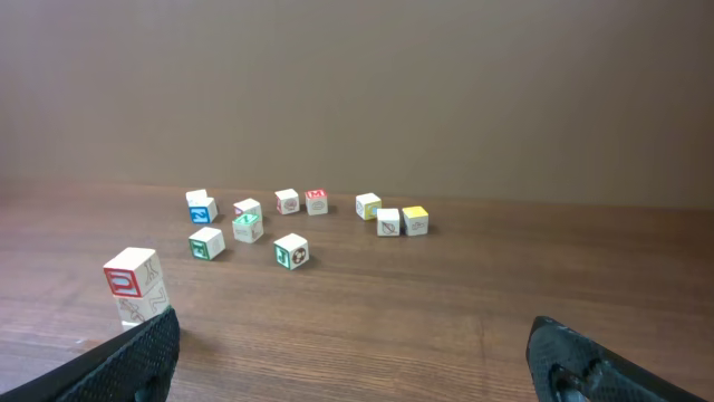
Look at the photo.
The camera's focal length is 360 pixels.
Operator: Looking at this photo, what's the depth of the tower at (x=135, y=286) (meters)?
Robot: around 0.302 meters
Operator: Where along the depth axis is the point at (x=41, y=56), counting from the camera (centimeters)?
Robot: around 63.1 centimeters
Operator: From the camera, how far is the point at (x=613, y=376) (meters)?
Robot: around 0.065 meters
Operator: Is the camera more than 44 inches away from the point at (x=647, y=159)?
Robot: no
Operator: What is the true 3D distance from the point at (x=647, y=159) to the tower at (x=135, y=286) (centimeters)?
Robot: around 69.7 centimeters
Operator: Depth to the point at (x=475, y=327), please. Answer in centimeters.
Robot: around 35.0 centimeters
